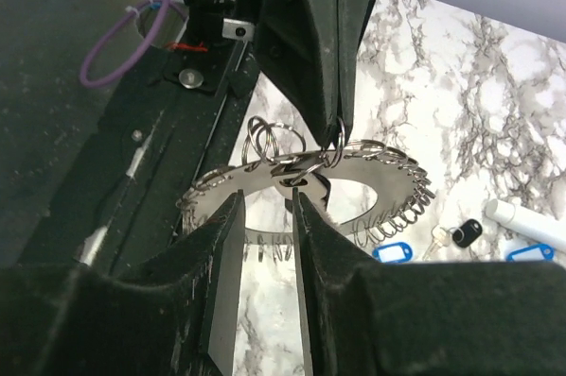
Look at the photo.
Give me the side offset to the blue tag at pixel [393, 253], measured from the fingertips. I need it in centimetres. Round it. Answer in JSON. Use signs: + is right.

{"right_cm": 13}

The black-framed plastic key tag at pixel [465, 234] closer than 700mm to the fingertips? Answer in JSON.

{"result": true}

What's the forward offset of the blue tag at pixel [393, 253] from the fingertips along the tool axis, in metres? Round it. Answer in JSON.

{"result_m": 0.09}

